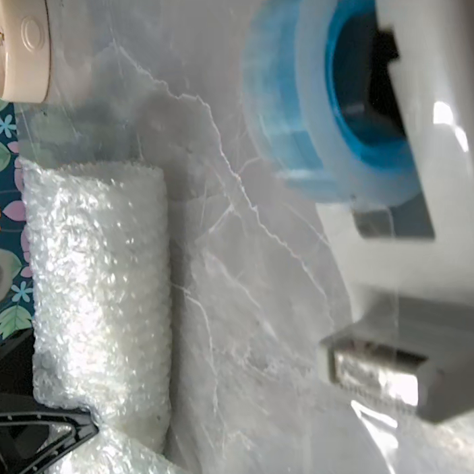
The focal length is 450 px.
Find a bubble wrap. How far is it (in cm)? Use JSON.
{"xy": [98, 207], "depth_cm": 22.5}
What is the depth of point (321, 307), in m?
0.179
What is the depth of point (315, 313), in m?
0.182
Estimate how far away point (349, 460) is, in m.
0.175
